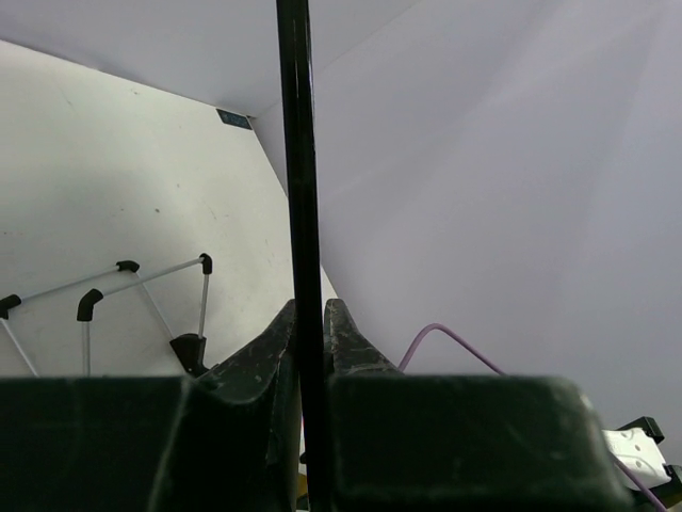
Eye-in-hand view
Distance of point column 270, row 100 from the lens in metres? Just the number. 0.916
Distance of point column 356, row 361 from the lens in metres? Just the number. 0.087
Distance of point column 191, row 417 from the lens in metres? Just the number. 0.040
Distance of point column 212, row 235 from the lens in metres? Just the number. 0.637
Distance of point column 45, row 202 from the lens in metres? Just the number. 0.424
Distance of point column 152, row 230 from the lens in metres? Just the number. 0.535
